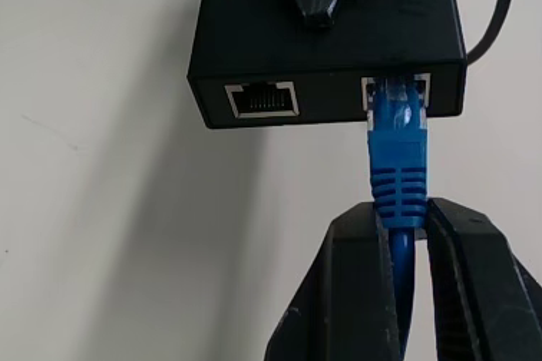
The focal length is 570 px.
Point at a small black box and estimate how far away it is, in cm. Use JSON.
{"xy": [261, 70], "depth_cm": 11.2}
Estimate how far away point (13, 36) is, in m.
0.205
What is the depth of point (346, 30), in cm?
11.6
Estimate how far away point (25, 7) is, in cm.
21.3
